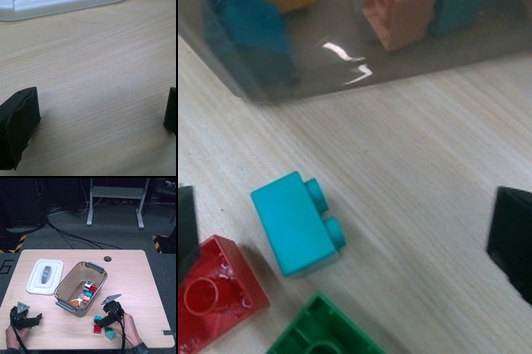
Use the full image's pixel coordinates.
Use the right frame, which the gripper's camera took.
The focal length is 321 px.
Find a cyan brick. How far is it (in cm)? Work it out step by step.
Position in the image: (295, 221)
Endpoints: (278, 181), (317, 262)
Size in the image = √((317 - 278)² + (262 - 181)²) = 90 px
Real size ≈ 3.1 cm
Distance = focal length · real size / size in the image = 321 · 3.1 / 90 = 11.1 cm
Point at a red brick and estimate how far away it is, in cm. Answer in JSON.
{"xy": [212, 290], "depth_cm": 11.9}
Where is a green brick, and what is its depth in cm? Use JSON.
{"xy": [324, 332], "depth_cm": 11.1}
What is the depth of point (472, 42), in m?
0.135
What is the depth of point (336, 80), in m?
0.147
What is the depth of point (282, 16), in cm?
10.4
